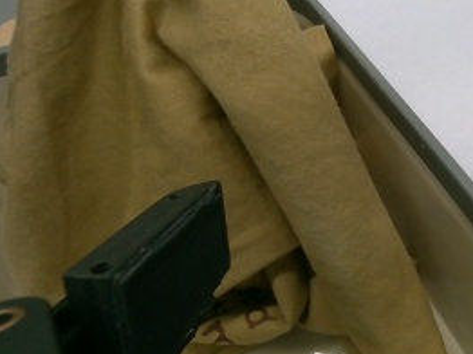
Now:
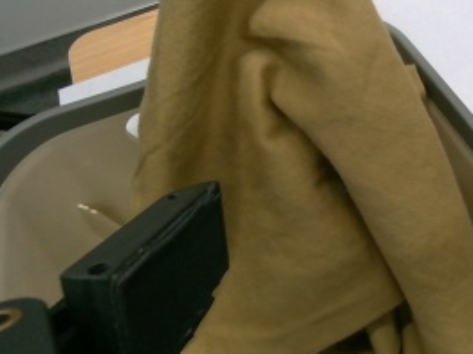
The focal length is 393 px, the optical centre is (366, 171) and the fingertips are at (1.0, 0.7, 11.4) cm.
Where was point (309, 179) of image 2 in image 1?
[194, 112]
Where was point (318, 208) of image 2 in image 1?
[204, 142]
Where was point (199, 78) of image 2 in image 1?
[74, 6]
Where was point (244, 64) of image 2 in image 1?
out of view
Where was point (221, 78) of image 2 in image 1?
[106, 15]
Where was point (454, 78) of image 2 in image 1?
[384, 60]
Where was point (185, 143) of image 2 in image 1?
[59, 74]
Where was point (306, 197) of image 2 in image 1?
[190, 130]
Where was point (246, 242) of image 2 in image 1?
[137, 186]
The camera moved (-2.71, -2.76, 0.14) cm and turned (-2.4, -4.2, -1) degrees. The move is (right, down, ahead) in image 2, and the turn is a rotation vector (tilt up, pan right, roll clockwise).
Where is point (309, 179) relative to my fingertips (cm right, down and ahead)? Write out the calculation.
In image 1: (194, 112)
Lens distortion: small
Without the rotation = (194, 112) rotated by (2.4, 4.2, 1) degrees = (227, 94)
Shift in y = 94 − 179 = -85 px
Pixels from centre = 94 − 171 = -77 px
Depth = (focal length × move down − pixels from centre × move ahead) / shift = (393 × (-2.76) − (-77) × 0.14) / (-85) = (-1084.68 − (-10.78)) / (-85) = -1073.9 / (-85) = 12.6 cm
Right of the camera = (x − centre x) × depth / focal length = (309 − 366) × 12.6 / 393 = -1.8 cm
Down from the camera = (y − centre y) × depth / focal length = (179 − 171) × 12.6 / 393 = 0.3 cm
From the fingertips = (right, down, depth) − fingertips = (-1.8, 0.3, 12.6) − (1.0, 0.7, 11.4) = (-2.8, -0.4, 1.2) cm
Between the fingers? maybe
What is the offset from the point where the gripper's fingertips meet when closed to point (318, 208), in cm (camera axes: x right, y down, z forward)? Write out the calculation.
In image 1: (204, 142)
Lens distortion: small
Without the rotation = (204, 142) rotated by (2.4, 4.2, 1) degrees = (237, 124)
Shift in y = 124 − 208 = -84 px
Pixels from centre = 124 − 171 = -47 px
Depth = (focal length × move down − pixels from centre × move ahead) / shift = (393 × (-2.76) − (-47) × 0.14) / (-84) = (-1084.68 − (-6.58)) / (-84) = -1078.1 / (-84) = 12.8 cm
Right of the camera = (x − centre x) × depth / focal length = (318 − 366) × 12.8 / 393 = -1.6 cm
Down from the camera = (y − centre y) × depth / focal length = (208 − 171) × 12.8 / 393 = 1.2 cm
From the fingertips = (right, down, depth) − fingertips = (-1.6, 1.2, 12.8) − (1.0, 0.7, 11.4) = (-2.6, 0.5, 1.4) cm
Between the fingers? maybe
